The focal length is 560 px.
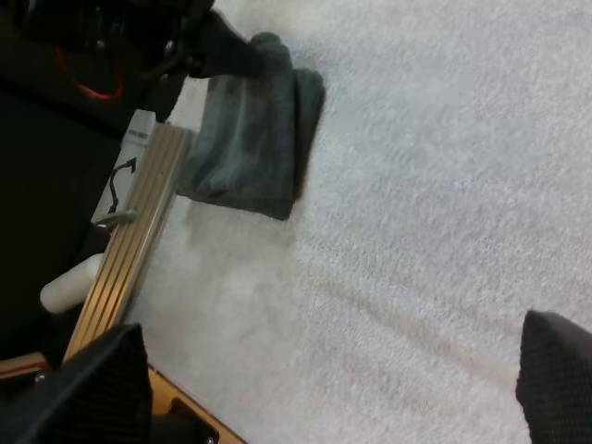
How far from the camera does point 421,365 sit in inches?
15.58

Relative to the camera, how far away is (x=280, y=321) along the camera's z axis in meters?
0.493

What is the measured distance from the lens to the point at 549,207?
0.375 metres

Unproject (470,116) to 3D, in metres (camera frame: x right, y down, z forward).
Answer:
(0.130, -0.089, 0.439)

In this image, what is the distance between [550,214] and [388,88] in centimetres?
19.4

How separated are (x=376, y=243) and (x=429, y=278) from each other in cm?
5.7

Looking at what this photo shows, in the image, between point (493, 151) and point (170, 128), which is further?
point (170, 128)

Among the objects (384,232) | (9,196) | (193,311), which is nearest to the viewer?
(384,232)

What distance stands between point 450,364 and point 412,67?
0.260 metres

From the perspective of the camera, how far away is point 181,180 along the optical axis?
1.981 feet

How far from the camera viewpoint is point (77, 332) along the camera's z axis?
27.05 inches

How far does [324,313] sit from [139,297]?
0.272 meters

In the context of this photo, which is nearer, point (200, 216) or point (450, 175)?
point (450, 175)

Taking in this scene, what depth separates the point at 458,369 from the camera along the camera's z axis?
1.239 ft

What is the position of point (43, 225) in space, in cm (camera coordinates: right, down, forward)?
(-59.0, -1.2, 129.5)

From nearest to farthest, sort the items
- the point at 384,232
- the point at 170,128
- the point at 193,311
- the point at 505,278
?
1. the point at 505,278
2. the point at 384,232
3. the point at 193,311
4. the point at 170,128

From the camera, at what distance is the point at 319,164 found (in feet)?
1.708

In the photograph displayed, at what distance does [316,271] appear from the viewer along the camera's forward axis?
482 mm

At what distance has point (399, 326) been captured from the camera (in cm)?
41.5

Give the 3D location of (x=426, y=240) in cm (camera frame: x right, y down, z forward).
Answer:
(9.3, 0.8, 42.3)

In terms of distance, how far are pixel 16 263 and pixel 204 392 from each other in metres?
0.933

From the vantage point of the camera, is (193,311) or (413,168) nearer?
(413,168)

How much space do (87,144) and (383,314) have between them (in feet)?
3.484
